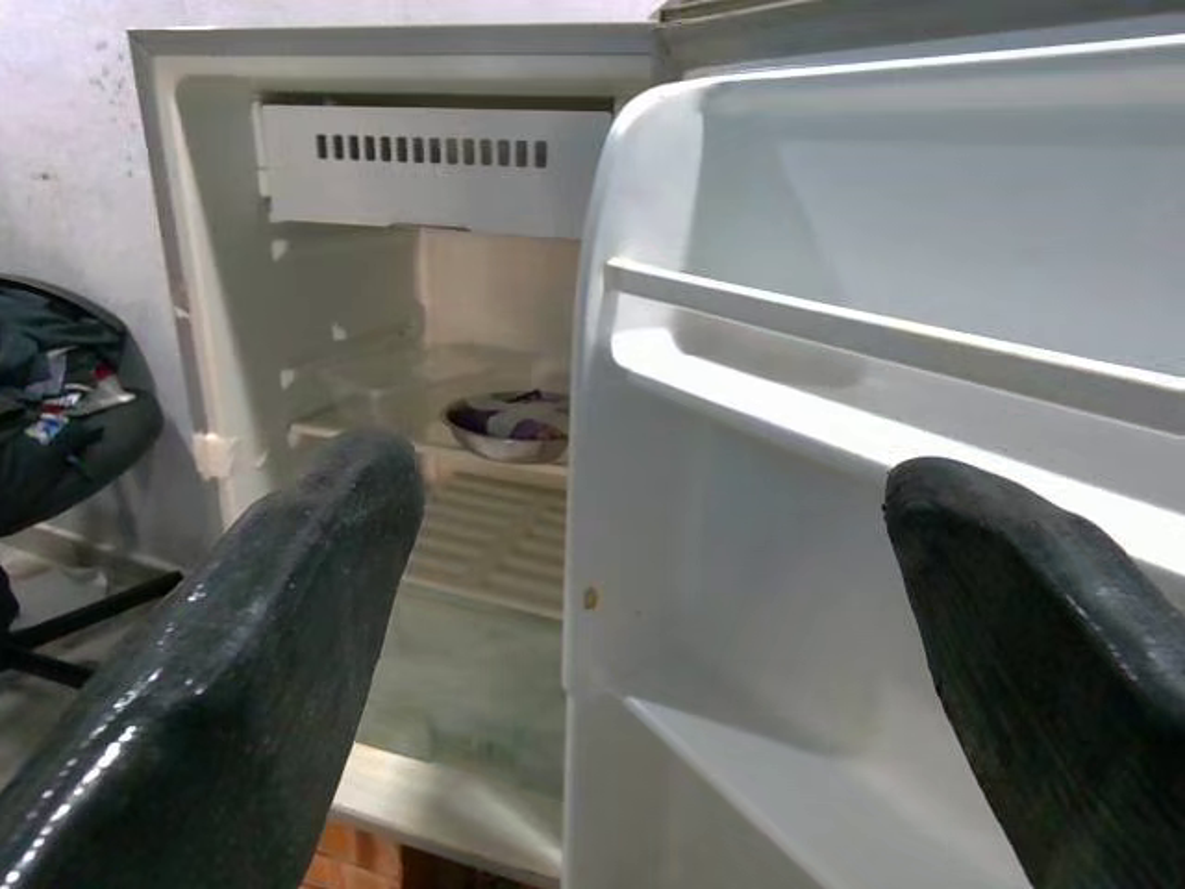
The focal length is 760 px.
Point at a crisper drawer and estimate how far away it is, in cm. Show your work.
Location: (508, 171)
Edges: (430, 224), (435, 107)
Size in pixels = √((435 − 430)² + (224 − 107)²) = 117 px
True size ≈ 9.2 cm
Depth = focal length × true size / size in pixels = 760 × 9.2 / 117 = 59.8 cm
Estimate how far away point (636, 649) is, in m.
0.467
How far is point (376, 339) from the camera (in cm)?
88.2
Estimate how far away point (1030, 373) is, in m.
0.224
